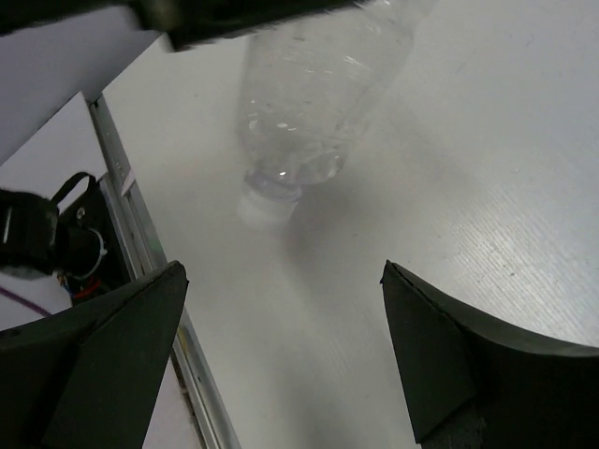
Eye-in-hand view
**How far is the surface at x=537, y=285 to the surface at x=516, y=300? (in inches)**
Roughly 0.8 inches.

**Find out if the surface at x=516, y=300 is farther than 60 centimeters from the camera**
No.

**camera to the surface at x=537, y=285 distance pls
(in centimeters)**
Roughly 28.6 centimeters.

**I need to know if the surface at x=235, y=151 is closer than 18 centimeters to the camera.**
No.

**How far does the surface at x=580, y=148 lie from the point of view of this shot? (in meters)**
Roughly 0.298 meters.

